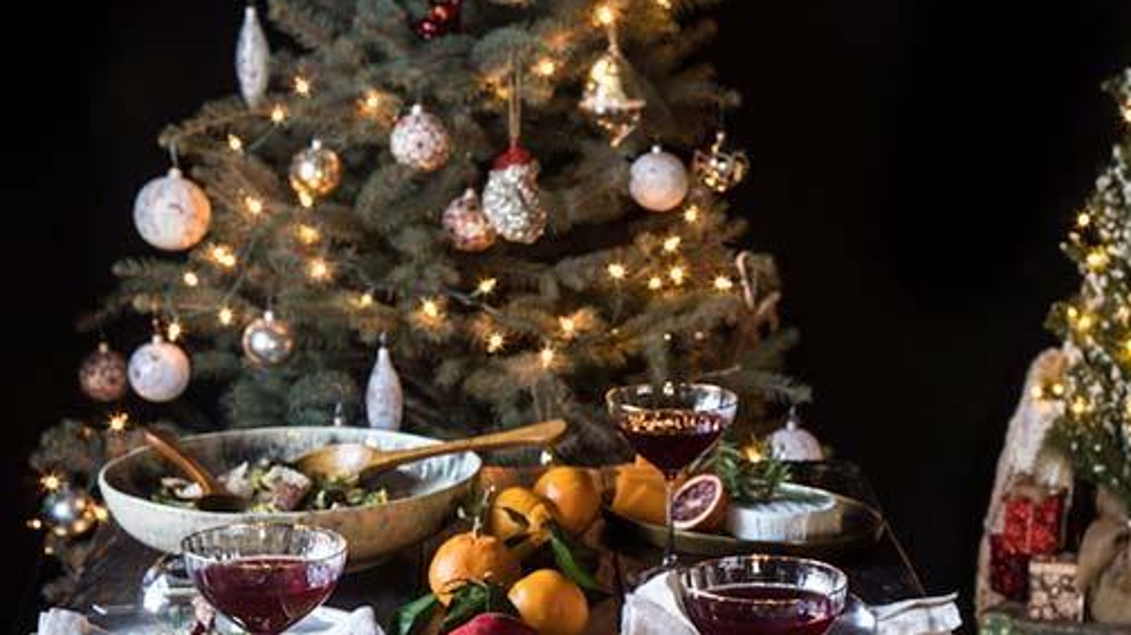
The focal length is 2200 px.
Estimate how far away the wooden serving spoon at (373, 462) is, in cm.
262.1
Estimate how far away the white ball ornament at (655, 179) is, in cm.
376.2
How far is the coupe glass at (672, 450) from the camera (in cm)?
237.9
